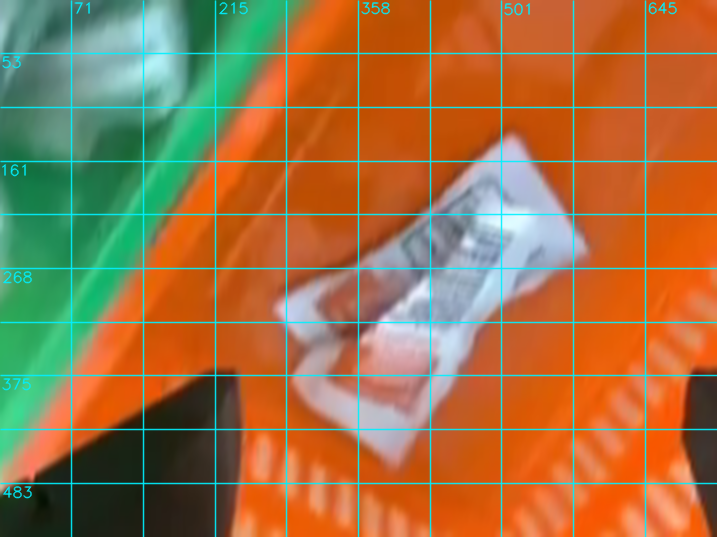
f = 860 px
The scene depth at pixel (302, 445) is 19 centimeters.
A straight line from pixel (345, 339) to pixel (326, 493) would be 3 centimeters long.
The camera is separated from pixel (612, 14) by 17 centimeters.
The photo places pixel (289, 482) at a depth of 18 centimeters.
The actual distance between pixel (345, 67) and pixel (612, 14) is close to 5 centimeters.
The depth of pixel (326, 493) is 18 centimeters.
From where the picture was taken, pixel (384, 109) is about 17 centimeters away.
